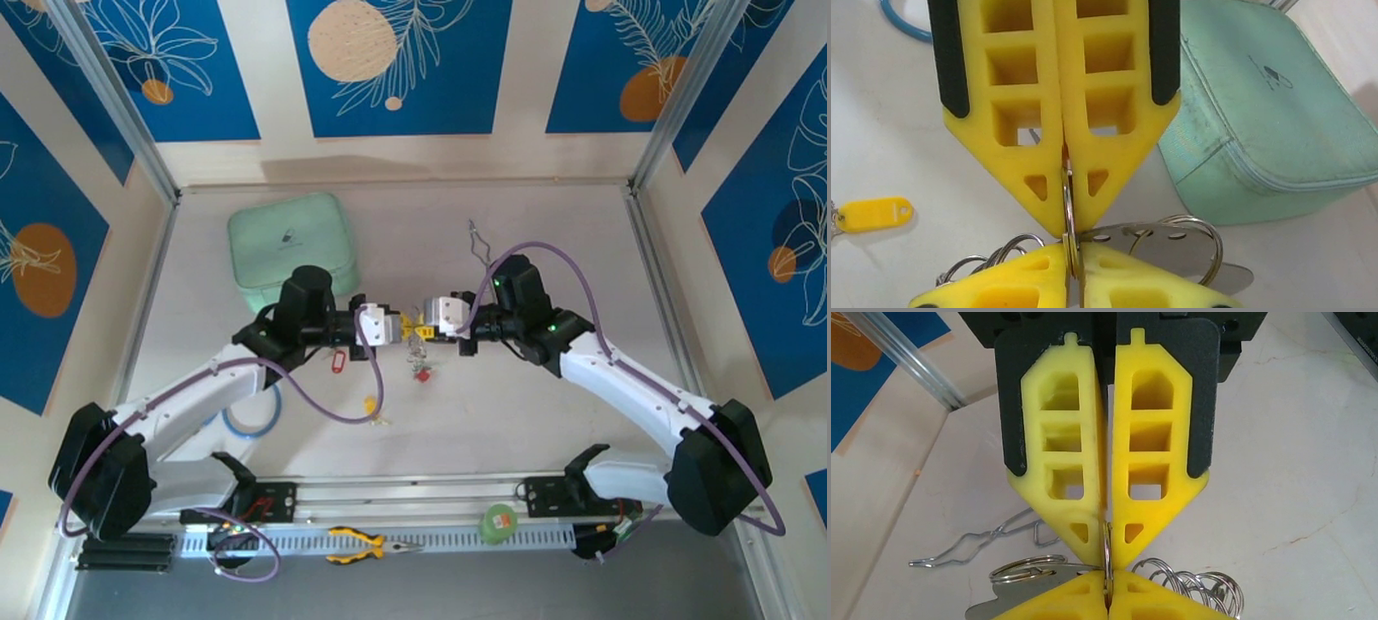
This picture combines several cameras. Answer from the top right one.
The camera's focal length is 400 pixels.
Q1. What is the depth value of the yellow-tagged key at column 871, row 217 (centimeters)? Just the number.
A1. 27.4

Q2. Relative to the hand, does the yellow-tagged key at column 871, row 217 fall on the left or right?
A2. left

